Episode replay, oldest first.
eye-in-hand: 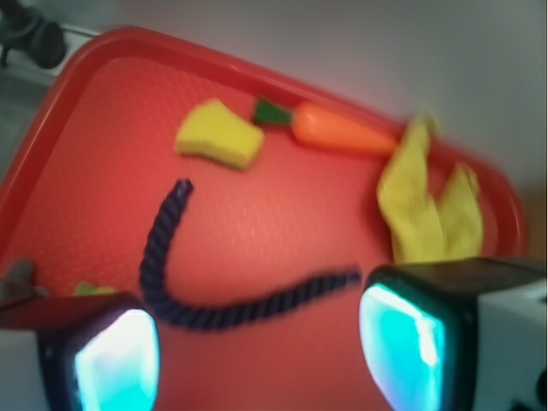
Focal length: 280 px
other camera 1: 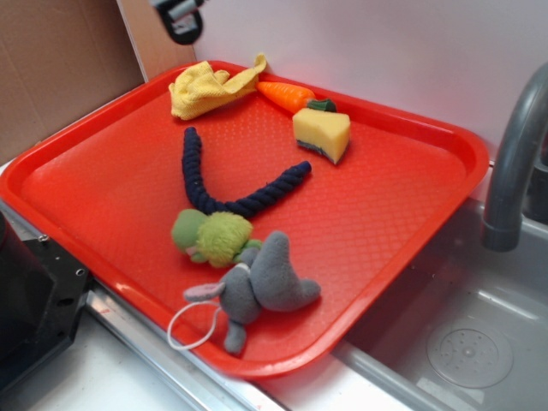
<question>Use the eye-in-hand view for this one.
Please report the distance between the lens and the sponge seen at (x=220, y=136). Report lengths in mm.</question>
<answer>221 mm.</answer>
